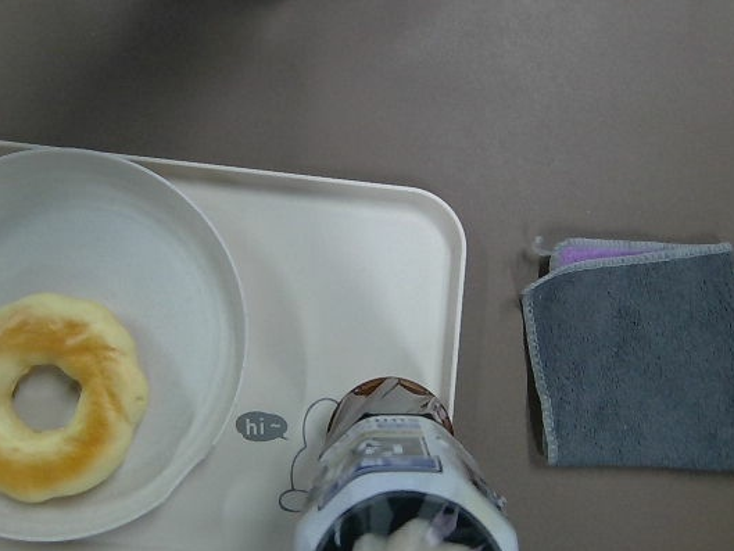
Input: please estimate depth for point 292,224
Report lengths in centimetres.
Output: 37 centimetres.
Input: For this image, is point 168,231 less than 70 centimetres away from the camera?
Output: Yes.
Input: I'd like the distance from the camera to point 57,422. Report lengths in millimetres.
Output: 347 millimetres.
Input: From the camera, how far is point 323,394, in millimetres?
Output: 364 millimetres.
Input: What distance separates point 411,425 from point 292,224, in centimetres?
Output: 16 centimetres.
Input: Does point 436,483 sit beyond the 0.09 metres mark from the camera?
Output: Yes.
